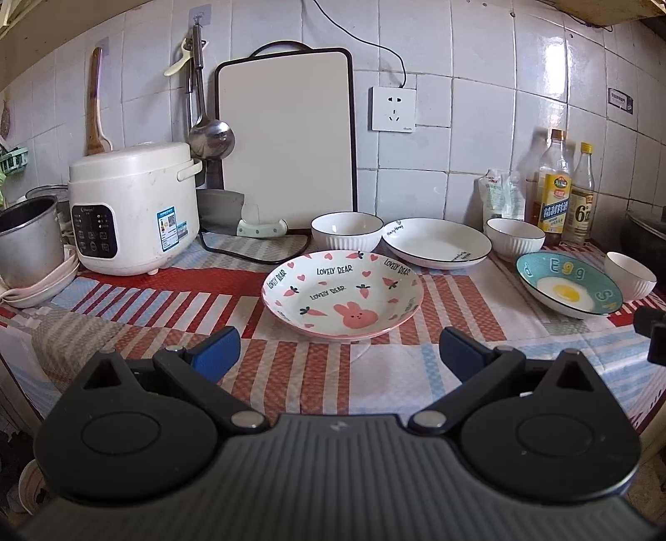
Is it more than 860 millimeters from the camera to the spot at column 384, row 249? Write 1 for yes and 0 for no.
0
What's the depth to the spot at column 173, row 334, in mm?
334
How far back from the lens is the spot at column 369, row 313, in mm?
370
